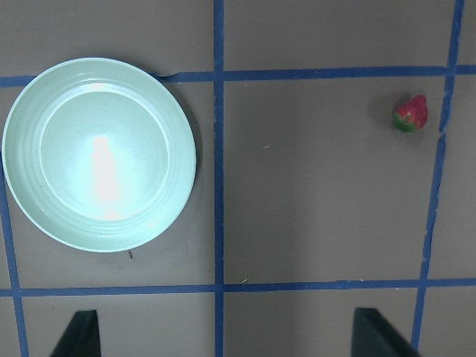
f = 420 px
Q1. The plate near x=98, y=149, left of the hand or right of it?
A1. Left.

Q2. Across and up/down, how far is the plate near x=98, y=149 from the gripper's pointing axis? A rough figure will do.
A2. Left 5 in, up 2 in.

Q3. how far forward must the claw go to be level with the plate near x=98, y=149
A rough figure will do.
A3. Approx. 12 in.

